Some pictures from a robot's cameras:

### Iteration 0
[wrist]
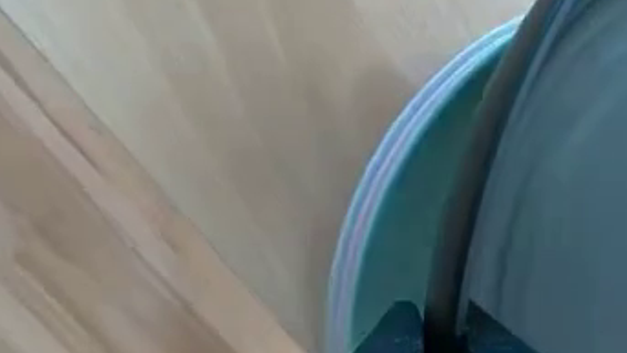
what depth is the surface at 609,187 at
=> 0.131 metres
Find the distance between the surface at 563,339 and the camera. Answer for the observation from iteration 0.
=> 0.131 metres
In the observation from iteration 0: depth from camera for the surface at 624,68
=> 0.125 metres

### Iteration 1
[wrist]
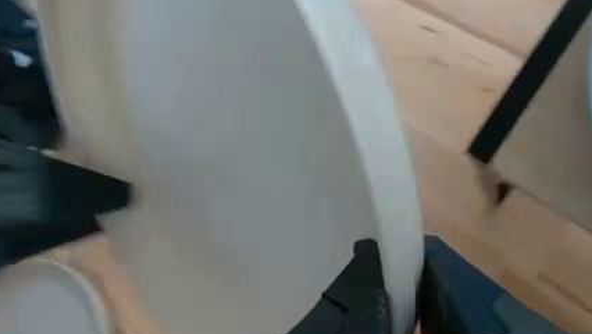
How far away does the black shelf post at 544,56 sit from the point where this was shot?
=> 0.160 metres

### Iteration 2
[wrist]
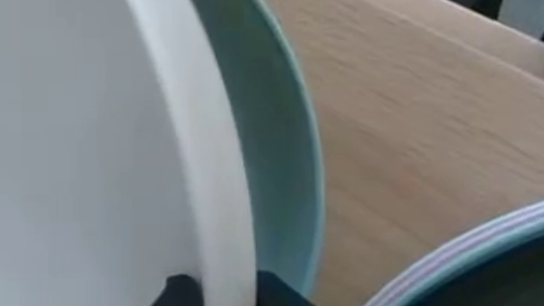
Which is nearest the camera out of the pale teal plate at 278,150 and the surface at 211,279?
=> the surface at 211,279

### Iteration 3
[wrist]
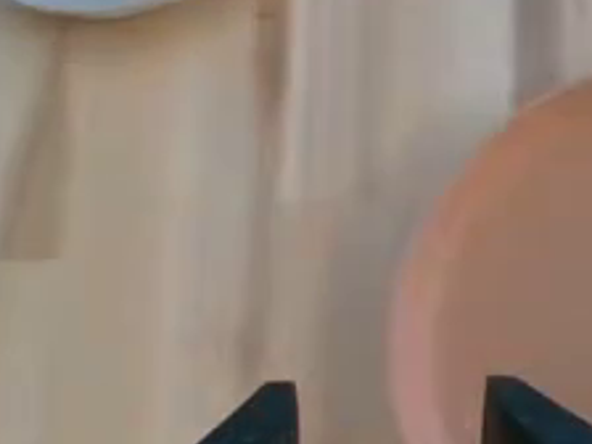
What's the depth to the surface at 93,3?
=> 0.381 metres
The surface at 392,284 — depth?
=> 0.309 metres

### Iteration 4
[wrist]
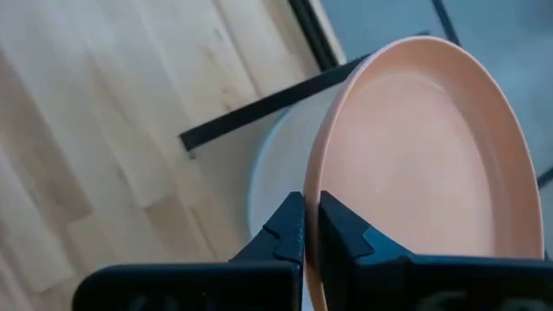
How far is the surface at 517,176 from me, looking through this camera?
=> 0.177 metres
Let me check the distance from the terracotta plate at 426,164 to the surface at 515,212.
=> 0.079 metres
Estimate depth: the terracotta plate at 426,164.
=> 0.158 metres

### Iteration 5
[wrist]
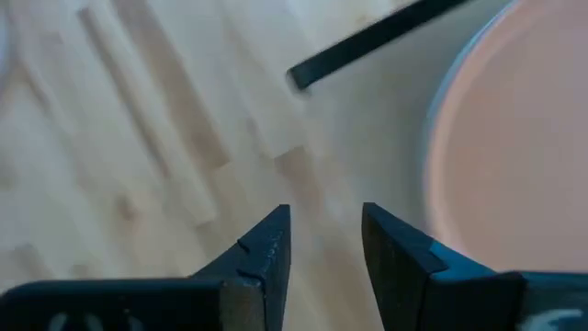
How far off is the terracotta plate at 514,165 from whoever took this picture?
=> 0.158 metres
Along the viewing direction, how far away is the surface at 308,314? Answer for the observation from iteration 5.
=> 0.350 metres
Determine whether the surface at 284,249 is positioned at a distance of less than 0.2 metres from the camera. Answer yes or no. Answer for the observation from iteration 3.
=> no
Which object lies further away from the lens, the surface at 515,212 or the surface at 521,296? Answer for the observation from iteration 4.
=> the surface at 515,212
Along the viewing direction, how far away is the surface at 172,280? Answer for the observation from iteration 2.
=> 0.096 metres
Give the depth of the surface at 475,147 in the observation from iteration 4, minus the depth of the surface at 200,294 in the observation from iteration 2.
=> 0.086 metres
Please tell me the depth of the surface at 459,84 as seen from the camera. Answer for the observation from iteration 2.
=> 0.168 metres
